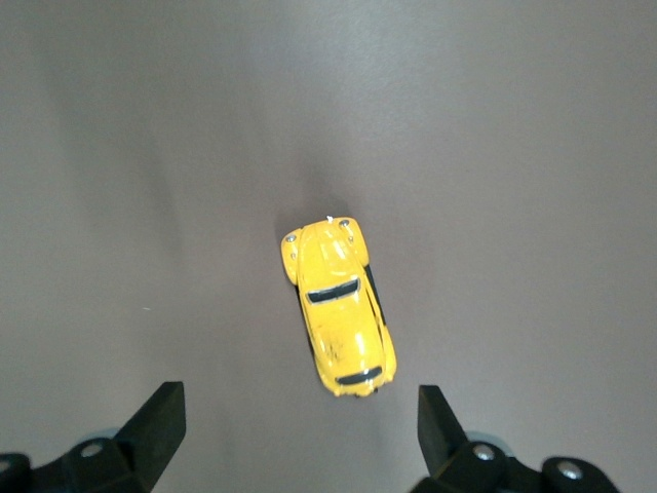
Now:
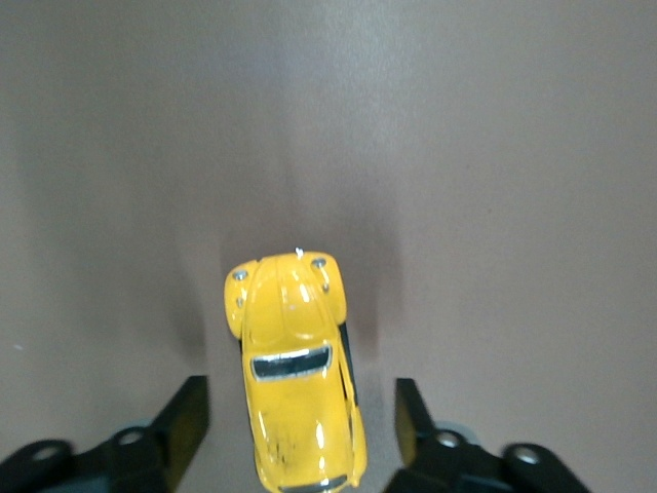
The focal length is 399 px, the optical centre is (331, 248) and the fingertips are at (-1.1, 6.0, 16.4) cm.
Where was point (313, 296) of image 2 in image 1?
[343, 246]
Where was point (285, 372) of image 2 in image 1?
[330, 297]
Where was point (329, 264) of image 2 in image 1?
[351, 223]
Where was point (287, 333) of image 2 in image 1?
[328, 273]
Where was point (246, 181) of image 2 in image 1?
[286, 173]
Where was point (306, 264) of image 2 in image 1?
[335, 225]
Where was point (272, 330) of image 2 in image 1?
[317, 272]
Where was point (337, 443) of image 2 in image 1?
[371, 343]
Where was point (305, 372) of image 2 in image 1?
[343, 296]
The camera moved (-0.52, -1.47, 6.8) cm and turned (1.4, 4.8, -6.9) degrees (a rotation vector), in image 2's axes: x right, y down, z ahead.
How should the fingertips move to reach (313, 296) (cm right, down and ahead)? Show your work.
Match in image 1: (343, 246)
Lens distortion: small
With the camera's turn undone = (343, 246) rotated by (-1.4, -4.8, 6.9) degrees = (309, 255)
Parallax in y = 255 - 296 = -41 px
Pixels from centre = 255 - 248 = 7 px
Depth = (focal length × move down - pixels from centre × move ahead) / parallax = (399 × (-1.47) - 7 × 6.8) / (-41) = (-586.53 - 47.6) / (-41) = -634.13 / (-41) = 15.5 cm
Right of the camera = (x - centre x) × depth / focal length = (313 - 331) × 15.5 / 399 = -0.7 cm
Down from the camera = (y - centre y) × depth / focal length = (296 - 248) × 15.5 / 399 = 1.9 cm
Offset = (right, down, depth) - fingertips = (-0.7, 1.9, 15.5) - (-1.1, 6.0, 16.4) = (0.4, -4.1, -0.9) cm
Would closing now pinch that exact spot? no
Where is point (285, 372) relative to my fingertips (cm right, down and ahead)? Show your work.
Match in image 1: (330, 297)
Lens distortion: small
With the camera's turn undone = (330, 297) rotated by (-1.4, -4.8, 6.9) degrees = (290, 305)
Parallax in y = 305 - 372 = -67 px
Pixels from centre = 305 - 248 = 57 px
Depth = (focal length × move down - pixels from centre × move ahead) / parallax = (399 × (-1.47) - 57 × 6.8) / (-67) = (-586.53 - 387.6) / (-67) = -974.13 / (-67) = 14.5 cm
Right of the camera = (x - centre x) × depth / focal length = (285 - 331) × 14.5 / 399 = -1.7 cm
Down from the camera = (y - centre y) × depth / focal length = (372 - 248) × 14.5 / 399 = 4.5 cm
Offset = (right, down, depth) - fingertips = (-1.7, 4.5, 14.5) - (-1.1, 6.0, 16.4) = (-0.6, -1.5, -1.9) cm
Would closing now pinch that exact spot? maybe
